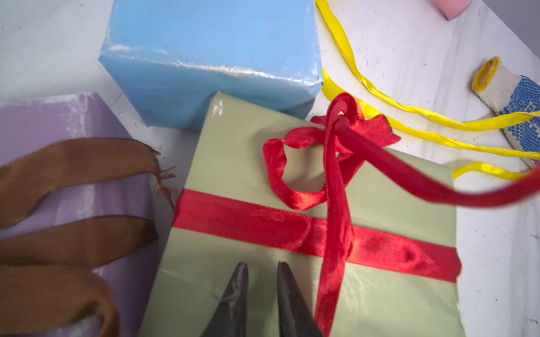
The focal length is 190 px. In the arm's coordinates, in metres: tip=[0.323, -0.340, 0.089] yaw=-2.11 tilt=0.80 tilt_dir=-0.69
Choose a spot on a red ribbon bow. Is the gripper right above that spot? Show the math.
Red ribbon bow: at (295, 171)
Spot straight below the gripper: (265, 272)
Error right in the picture ≈ 0.019 m
Error up in the picture ≈ 0.051 m
Picture right, in the arm's axes = (cos(yaw), sin(yaw)) = (cos(-2.11), sin(-2.11)) = (-0.513, -0.858)
Picture up, in the arm's axes = (-sin(yaw), cos(yaw)) = (0.858, -0.513)
Move = error right * picture right + error up * picture up = 0.019 * (-0.513, -0.858) + 0.051 * (0.858, -0.513) = (0.034, -0.042) m
New position = tip + move = (0.323, -0.340) + (0.034, -0.042) = (0.357, -0.382) m
Length of the move = sqrt(0.034^2 + (-0.042)^2) = 0.054 m
Lined up (within 0.02 m)? 0.054 >= 0.02, so no
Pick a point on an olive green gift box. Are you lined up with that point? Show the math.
Olive green gift box: at (240, 163)
Spot straight below the gripper: (265, 272)
Error right in the picture ≈ -0.015 m
Error up in the picture ≈ 0.054 m
Picture right, in the arm's axes = (cos(yaw), sin(yaw)) = (cos(-2.11), sin(-2.11)) = (-0.513, -0.858)
Picture up, in the arm's axes = (-sin(yaw), cos(yaw)) = (0.858, -0.513)
Move = error right * picture right + error up * picture up = -0.015 * (-0.513, -0.858) + 0.054 * (0.858, -0.513) = (0.054, -0.015) m
New position = tip + move = (0.323, -0.340) + (0.054, -0.015) = (0.377, -0.355) m
Length of the move = sqrt(0.054^2 + (-0.015)^2) = 0.056 m
Lined up (within 0.02 m)? 0.056 >= 0.02, so no
